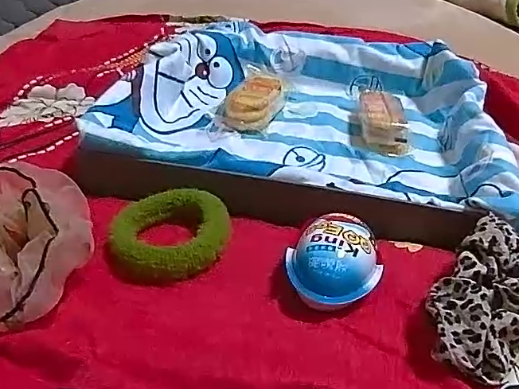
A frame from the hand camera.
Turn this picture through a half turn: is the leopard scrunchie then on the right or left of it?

left

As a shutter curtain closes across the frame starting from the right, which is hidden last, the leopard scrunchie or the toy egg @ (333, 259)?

the toy egg

